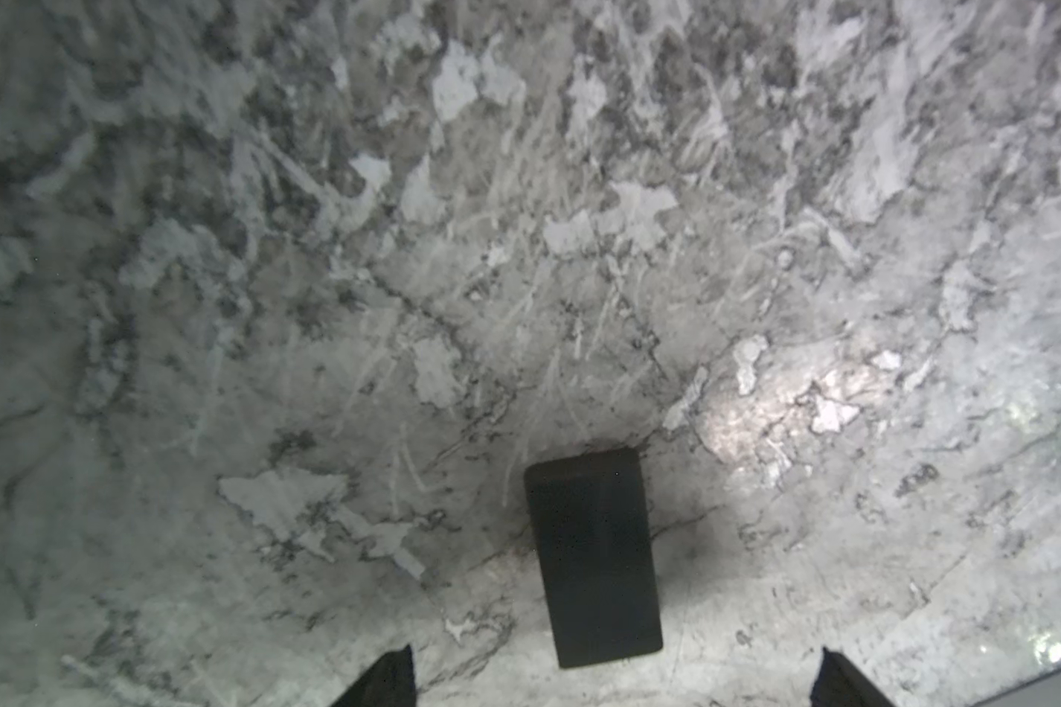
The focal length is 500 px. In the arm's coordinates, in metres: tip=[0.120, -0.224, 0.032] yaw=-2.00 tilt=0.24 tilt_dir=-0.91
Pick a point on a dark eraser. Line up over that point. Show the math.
Dark eraser: pixel (585, 491)
Spot straight below the gripper: (596, 621)
Error right in the picture ≈ -0.002 m
Error up in the picture ≈ 0.029 m
Picture right, in the arm's axes = (cos(yaw), sin(yaw)) = (cos(-2.00), sin(-2.00)) = (-0.416, -0.909)
Picture up, in the arm's axes = (-sin(yaw), cos(yaw)) = (0.909, -0.416)
Move = error right * picture right + error up * picture up = -0.002 * (-0.416, -0.909) + 0.029 * (0.909, -0.416) = (0.027, -0.010) m
New position = tip + move = (0.120, -0.224) + (0.027, -0.010) = (0.147, -0.234) m
Distance to move = sqrt(0.027^2 + (-0.010)^2) = 0.029 m
Lined up before moving (within 0.02 m)? 0.029 >= 0.02, so no
